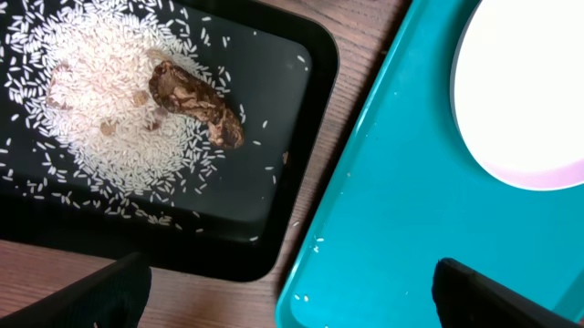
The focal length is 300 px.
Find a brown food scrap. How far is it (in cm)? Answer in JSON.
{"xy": [181, 92], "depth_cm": 18.8}
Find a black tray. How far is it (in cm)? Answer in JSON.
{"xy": [244, 205], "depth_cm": 24.2}
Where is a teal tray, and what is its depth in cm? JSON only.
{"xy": [416, 209], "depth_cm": 25.8}
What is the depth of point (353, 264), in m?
0.27
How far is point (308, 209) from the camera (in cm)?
25.2
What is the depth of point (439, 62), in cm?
22.2
